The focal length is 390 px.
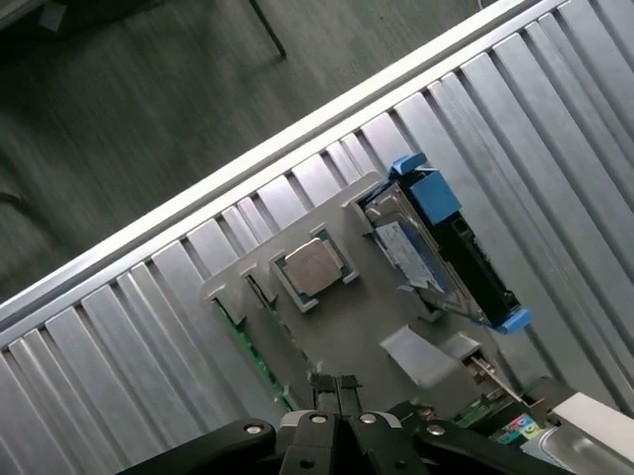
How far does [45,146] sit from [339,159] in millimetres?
1211

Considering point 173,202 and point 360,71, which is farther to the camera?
point 360,71

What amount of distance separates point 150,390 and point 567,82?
20.23 inches

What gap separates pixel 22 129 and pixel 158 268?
3.902 ft

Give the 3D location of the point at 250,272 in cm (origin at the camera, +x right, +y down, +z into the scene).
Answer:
(-5.9, 2.7, 34.6)

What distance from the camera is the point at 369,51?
1261 mm

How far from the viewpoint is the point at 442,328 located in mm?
374

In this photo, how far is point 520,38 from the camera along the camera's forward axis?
392mm

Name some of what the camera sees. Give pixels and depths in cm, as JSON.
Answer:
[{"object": "ram", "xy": [255, 362], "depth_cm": 34.5}, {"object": "holder", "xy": [356, 327], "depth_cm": 37.1}, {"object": "square processor", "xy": [314, 267], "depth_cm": 35.7}]

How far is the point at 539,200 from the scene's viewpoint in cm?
38.7

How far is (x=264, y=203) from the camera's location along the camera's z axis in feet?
1.25

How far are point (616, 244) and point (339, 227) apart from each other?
28.1 centimetres

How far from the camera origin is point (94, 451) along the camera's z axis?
0.37m

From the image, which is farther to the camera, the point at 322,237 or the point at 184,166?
the point at 184,166

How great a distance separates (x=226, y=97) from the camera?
123.2cm

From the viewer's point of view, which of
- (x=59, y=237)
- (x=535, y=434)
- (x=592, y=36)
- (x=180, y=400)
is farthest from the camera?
(x=59, y=237)

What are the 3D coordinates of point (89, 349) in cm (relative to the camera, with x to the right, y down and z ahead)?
(-21.6, 10.3, 36.9)

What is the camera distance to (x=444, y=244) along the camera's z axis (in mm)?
227
